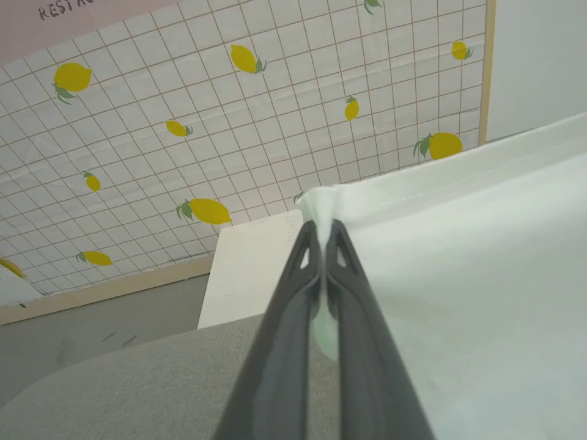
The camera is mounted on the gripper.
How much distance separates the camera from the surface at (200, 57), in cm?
About 56.1 cm.
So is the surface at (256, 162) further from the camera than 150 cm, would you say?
No.
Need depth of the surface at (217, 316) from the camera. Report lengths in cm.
About 59.2 cm.
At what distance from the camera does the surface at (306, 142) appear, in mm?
About 676 mm.
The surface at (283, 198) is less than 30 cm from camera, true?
No.
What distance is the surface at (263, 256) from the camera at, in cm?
About 68.5 cm.
